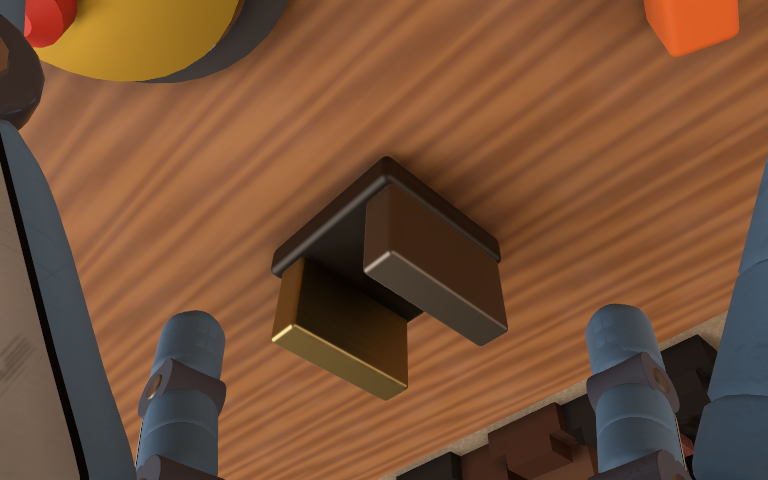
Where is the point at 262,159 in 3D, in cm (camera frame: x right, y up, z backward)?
(-6.9, 4.6, -35.4)

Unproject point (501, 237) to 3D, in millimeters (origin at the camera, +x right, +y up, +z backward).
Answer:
(75, 2, -393)

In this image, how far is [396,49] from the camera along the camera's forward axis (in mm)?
306

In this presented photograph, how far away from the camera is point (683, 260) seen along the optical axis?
1.328ft

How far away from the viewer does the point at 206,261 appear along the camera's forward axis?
412 mm

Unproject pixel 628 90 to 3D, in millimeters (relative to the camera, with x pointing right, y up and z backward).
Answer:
(126, 77, -320)

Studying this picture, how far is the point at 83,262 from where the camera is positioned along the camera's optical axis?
16.33 inches

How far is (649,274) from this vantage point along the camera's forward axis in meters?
0.414

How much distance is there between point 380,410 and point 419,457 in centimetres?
9.1

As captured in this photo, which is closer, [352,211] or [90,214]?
[352,211]

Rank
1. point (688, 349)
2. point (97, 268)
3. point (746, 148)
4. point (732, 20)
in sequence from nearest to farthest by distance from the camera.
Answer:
1. point (732, 20)
2. point (746, 148)
3. point (97, 268)
4. point (688, 349)

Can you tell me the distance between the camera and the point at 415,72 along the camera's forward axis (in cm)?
31.5

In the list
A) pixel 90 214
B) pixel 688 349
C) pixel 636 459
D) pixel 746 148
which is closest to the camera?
pixel 636 459

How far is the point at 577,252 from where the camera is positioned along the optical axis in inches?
15.79

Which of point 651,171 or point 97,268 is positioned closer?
point 651,171

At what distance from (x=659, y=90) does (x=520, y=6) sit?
90mm

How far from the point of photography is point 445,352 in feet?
1.567

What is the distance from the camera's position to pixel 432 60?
0.310m

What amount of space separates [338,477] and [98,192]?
0.390 metres

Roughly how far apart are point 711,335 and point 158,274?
1.570 meters

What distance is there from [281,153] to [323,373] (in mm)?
216

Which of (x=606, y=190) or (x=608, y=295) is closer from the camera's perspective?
(x=606, y=190)

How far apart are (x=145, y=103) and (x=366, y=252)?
14.3cm
